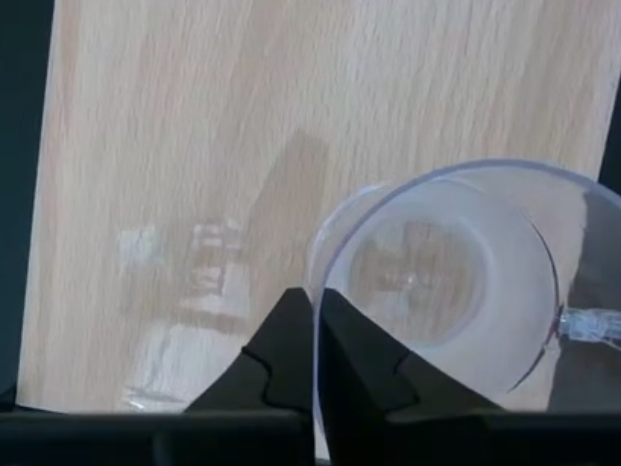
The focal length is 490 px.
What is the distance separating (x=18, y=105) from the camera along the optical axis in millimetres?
201

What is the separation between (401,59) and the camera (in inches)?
6.64

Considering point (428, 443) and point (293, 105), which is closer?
point (428, 443)

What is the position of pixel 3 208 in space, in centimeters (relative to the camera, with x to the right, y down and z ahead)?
(-13.7, -1.1, 20.7)

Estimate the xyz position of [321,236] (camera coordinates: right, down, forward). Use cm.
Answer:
(0.3, 0.1, 17.4)

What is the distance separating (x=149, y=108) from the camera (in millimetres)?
168

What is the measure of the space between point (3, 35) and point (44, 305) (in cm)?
11.9

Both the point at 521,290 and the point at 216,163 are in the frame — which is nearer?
the point at 521,290

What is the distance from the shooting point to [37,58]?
199 mm

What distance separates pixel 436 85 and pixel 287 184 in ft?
0.198

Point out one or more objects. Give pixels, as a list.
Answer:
- tiny clear glass cup [462,280]

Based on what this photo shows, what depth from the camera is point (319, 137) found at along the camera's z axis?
171 mm

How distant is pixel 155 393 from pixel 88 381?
2.6 centimetres

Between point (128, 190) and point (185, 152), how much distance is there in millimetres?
25

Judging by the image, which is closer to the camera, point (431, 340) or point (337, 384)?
point (337, 384)

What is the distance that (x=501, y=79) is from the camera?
0.558ft

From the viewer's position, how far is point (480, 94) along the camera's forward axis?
17.0 centimetres

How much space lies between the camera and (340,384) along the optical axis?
0.078 meters
